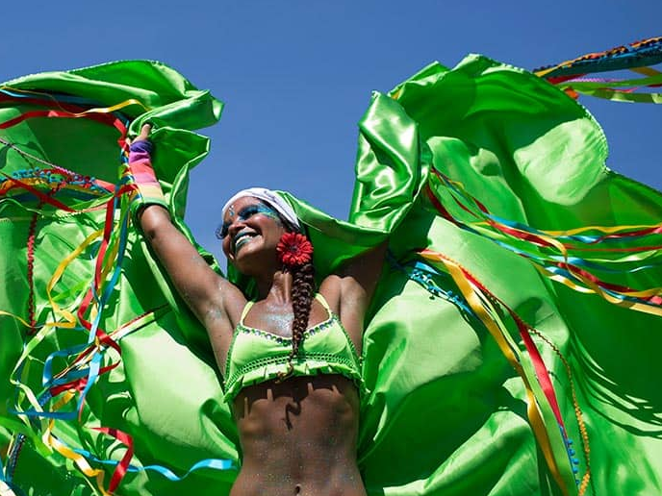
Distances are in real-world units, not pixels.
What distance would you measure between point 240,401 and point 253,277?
483 millimetres

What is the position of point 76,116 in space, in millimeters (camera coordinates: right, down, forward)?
(-894, -462, 3279)

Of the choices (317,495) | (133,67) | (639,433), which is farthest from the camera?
(133,67)

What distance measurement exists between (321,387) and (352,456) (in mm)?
202

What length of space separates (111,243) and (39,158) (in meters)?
0.46

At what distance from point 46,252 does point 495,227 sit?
1486 millimetres

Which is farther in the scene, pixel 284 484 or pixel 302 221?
pixel 302 221

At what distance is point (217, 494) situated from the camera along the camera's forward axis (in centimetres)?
271

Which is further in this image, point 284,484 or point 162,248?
point 162,248

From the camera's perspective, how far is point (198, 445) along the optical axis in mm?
2692

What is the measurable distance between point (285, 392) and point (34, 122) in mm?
1434

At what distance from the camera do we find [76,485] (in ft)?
8.80

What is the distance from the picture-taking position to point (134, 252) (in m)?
3.10

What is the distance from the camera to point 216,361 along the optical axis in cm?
288

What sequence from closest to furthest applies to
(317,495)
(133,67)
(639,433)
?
(317,495) < (639,433) < (133,67)

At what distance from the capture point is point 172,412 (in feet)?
8.91

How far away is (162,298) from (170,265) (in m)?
0.20

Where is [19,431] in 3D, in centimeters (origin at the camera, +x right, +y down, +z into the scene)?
(-83, 49, 245)

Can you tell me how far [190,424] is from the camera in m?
2.70

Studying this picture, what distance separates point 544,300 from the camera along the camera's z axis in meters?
2.96

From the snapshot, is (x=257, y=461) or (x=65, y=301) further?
(x=65, y=301)

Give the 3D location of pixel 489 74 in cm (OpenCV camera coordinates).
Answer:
(56, -61, 336)

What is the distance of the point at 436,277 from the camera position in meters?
2.97
